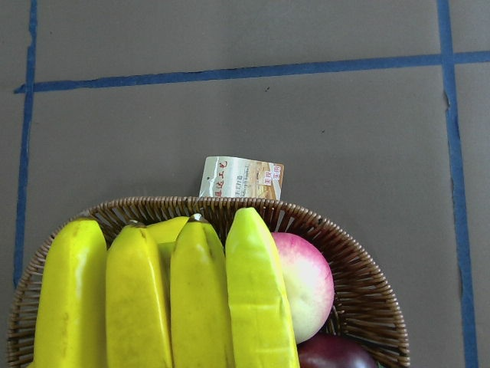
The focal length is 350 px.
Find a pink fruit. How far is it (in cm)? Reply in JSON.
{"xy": [307, 272], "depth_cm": 23.2}
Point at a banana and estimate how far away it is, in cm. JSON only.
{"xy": [264, 343], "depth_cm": 18.9}
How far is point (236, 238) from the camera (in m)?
0.21
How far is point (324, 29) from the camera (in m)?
0.33
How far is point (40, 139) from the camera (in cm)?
35.3
